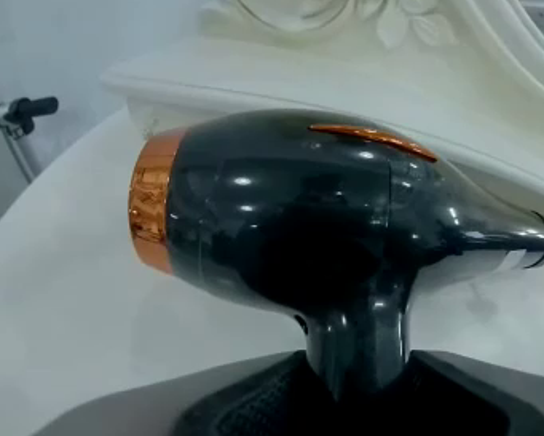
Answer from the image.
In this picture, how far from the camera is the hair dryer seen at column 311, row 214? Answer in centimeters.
6.8 cm.
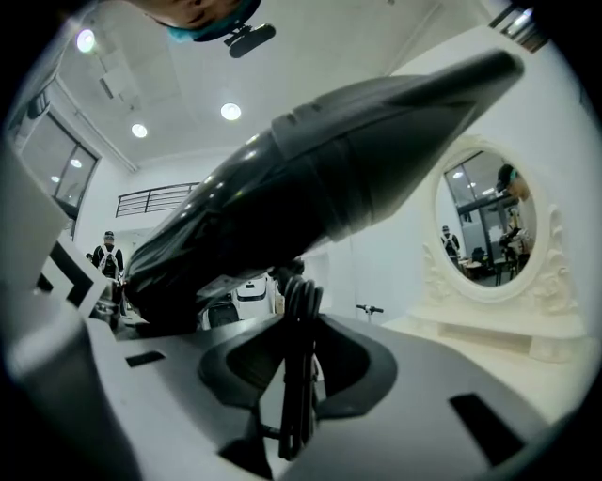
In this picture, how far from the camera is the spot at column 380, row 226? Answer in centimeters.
91.9 cm.
